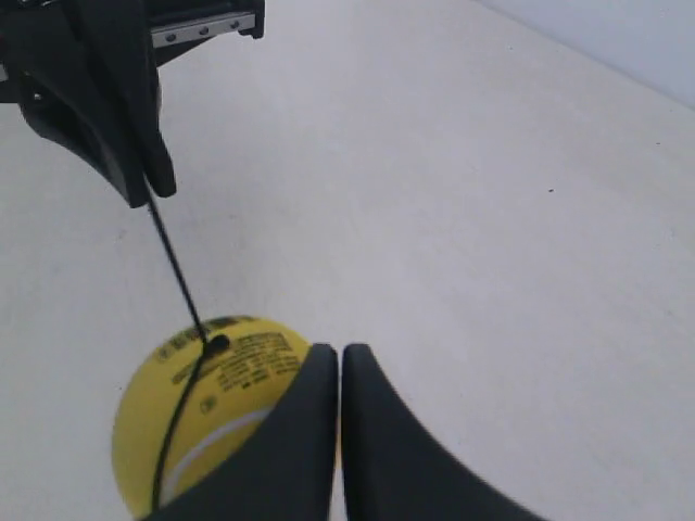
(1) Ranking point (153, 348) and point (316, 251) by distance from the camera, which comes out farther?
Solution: I'd go with point (316, 251).
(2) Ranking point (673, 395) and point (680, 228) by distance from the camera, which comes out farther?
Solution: I'd go with point (680, 228).
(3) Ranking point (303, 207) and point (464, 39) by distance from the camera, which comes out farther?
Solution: I'd go with point (464, 39).
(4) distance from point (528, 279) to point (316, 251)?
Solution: Around 11.0 cm.
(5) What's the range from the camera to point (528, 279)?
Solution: Depth: 26.4 cm.
